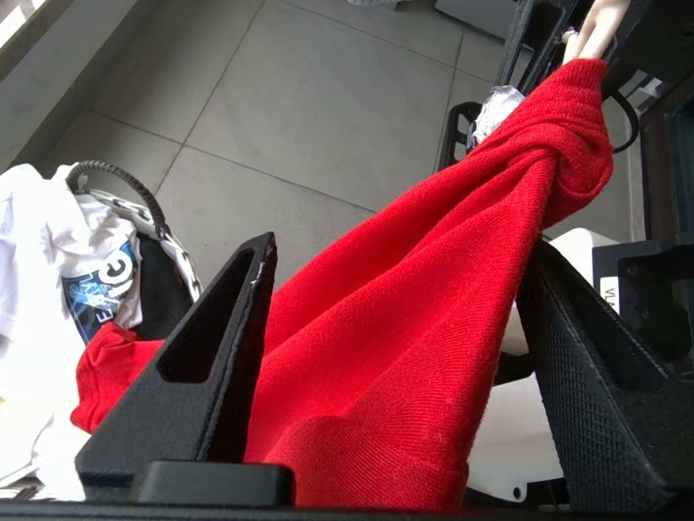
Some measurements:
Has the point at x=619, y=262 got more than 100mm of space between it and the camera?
Yep.

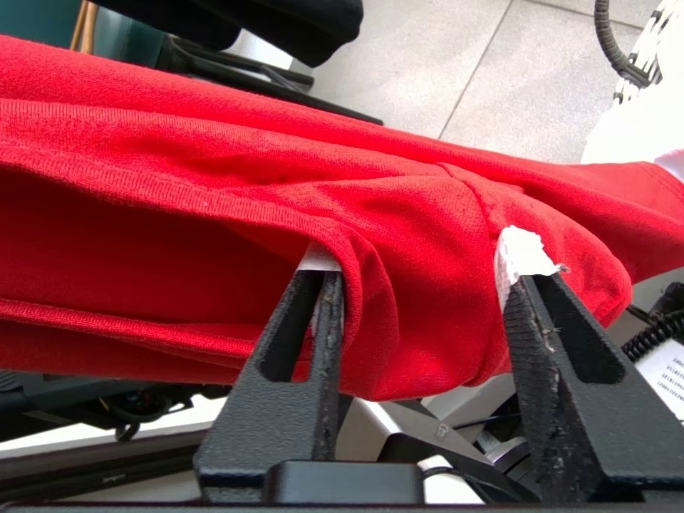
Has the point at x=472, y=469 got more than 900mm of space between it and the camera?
Nope.

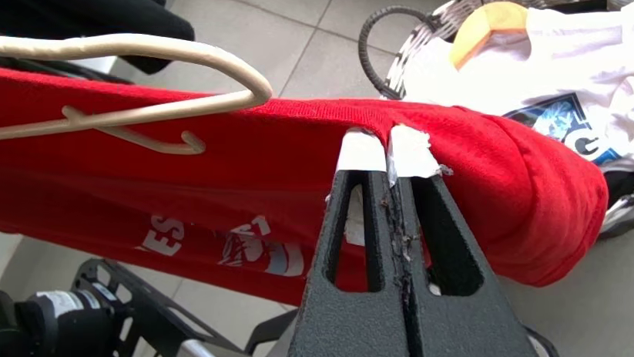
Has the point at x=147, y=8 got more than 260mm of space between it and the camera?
Yep.

